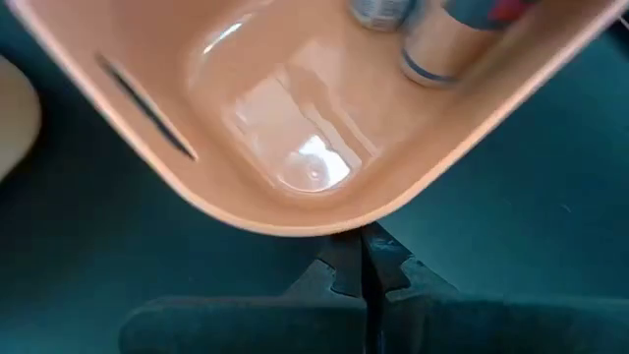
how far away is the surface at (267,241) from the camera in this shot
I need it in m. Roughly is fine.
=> 0.21
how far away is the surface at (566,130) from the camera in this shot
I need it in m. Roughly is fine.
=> 0.22
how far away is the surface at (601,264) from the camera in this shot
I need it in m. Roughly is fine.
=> 0.21
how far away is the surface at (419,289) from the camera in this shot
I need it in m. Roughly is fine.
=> 0.06
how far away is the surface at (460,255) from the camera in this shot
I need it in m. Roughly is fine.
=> 0.21
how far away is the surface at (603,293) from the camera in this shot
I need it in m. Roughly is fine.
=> 0.20
